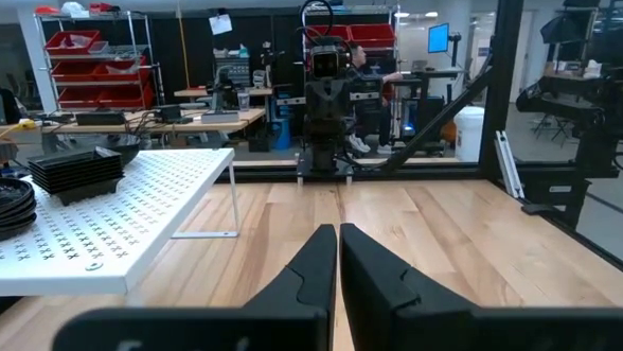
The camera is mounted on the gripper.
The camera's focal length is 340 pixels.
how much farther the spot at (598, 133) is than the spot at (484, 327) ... 28.4 inches
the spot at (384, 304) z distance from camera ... 2.4 inches
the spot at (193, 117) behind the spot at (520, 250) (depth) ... 72.2 inches
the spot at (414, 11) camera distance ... 155.7 inches
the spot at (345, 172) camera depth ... 30.4 inches
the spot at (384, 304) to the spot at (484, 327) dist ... 1.1 inches
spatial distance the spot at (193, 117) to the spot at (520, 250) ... 86.3 inches
